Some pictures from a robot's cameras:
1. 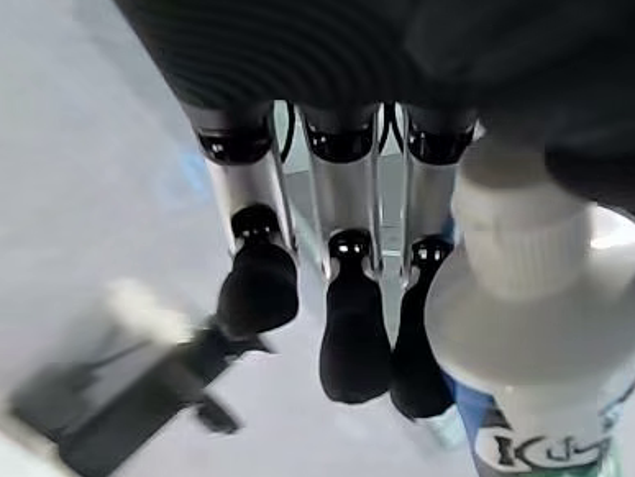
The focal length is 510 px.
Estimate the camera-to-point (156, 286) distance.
around 511 mm
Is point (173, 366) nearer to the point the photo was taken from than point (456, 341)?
no
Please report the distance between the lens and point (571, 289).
around 82 mm
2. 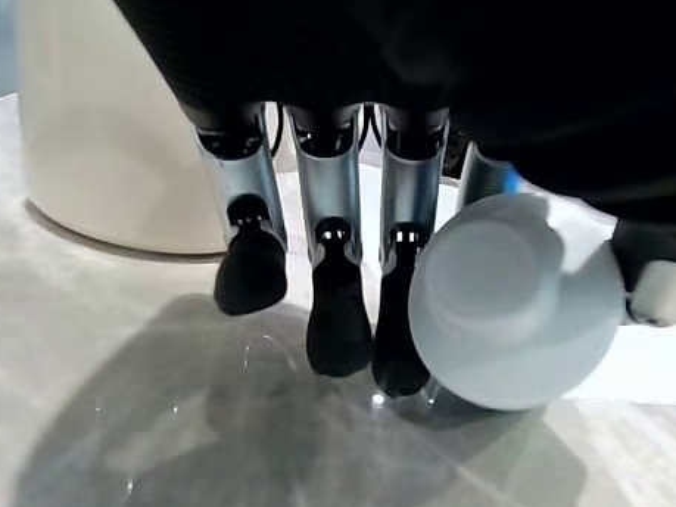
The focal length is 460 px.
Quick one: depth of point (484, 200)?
around 98 mm
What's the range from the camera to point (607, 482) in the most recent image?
around 119 mm
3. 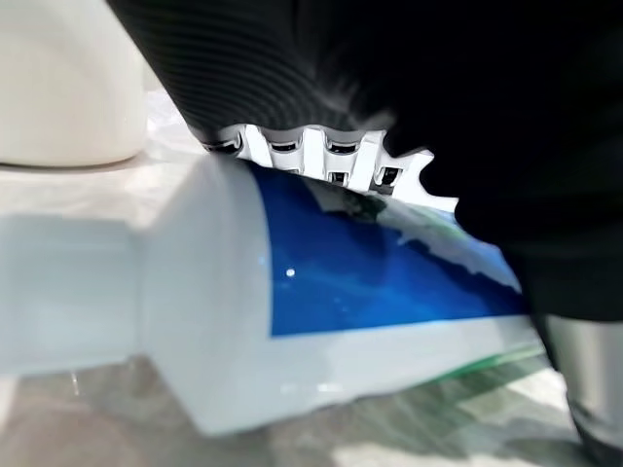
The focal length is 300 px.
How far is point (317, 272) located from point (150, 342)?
around 41 mm
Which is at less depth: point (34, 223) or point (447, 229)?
point (34, 223)
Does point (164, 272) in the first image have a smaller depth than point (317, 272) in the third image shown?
no
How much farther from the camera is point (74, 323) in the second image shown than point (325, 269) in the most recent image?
59 mm
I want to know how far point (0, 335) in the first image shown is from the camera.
around 454 mm
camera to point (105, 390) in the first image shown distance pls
around 478 mm
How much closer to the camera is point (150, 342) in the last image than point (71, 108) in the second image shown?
102 mm
